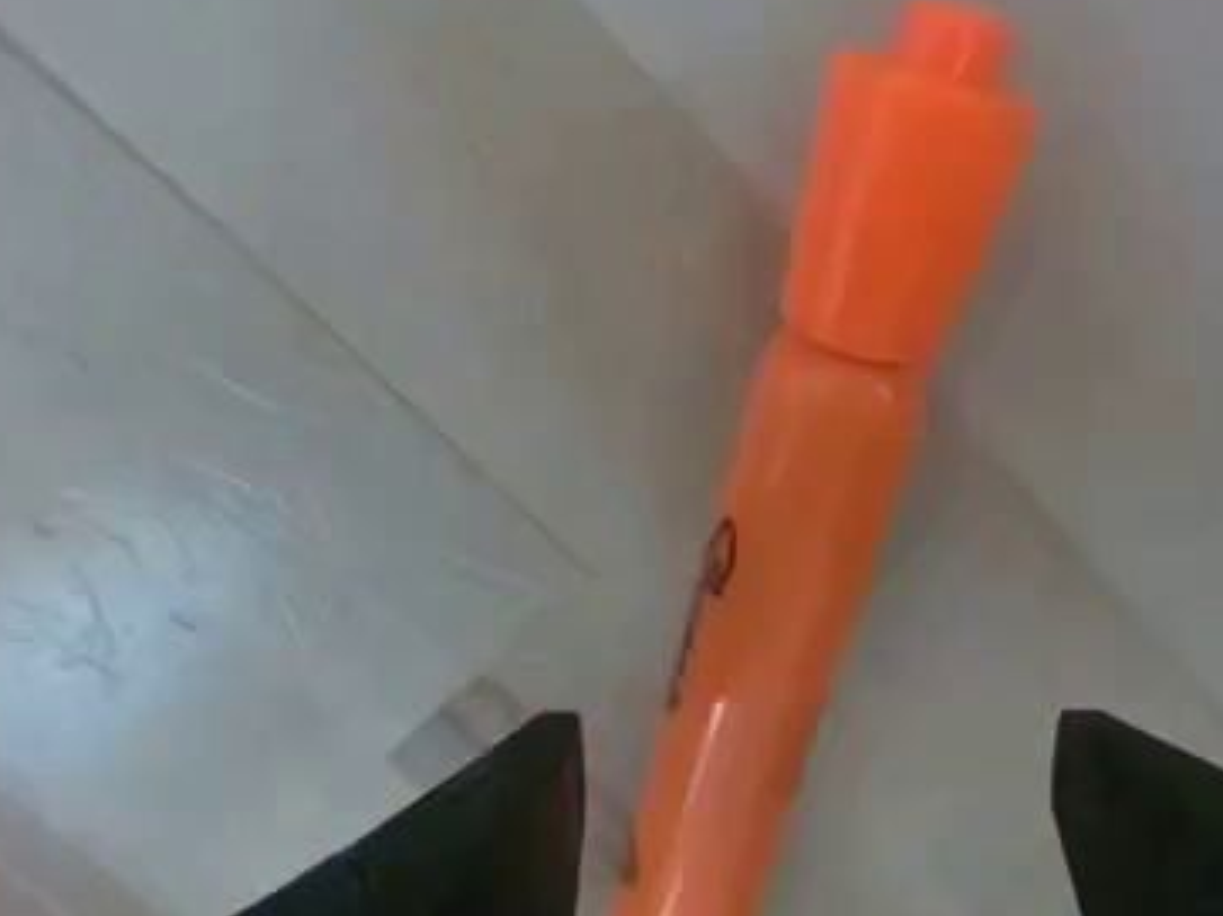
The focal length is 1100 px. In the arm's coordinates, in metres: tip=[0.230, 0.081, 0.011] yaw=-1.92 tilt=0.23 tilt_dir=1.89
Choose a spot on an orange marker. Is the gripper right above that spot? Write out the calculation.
Orange marker: pixel (924, 133)
Where the gripper would land: (827, 695)
Error right in the picture ≈ 0.005 m
Error up in the picture ≈ 0.056 m
Picture right, in the arm's axes = (cos(yaw), sin(yaw)) = (cos(-1.92), sin(-1.92)) = (-0.342, -0.940)
Picture up, in the arm's axes = (-sin(yaw), cos(yaw)) = (0.940, -0.342)
Move = error right × picture right + error up × picture up = 0.005 × (-0.342, -0.940) + 0.056 × (0.940, -0.342) = (0.051, -0.024) m
Target = tip + move = (0.230, 0.081) + (0.051, -0.024) = (0.281, 0.057) m
Distance to move = √(0.051² + (-0.024)²) = 0.056 m
Lined up (within 0.02 m)? 0.056 ≥ 0.02, so no
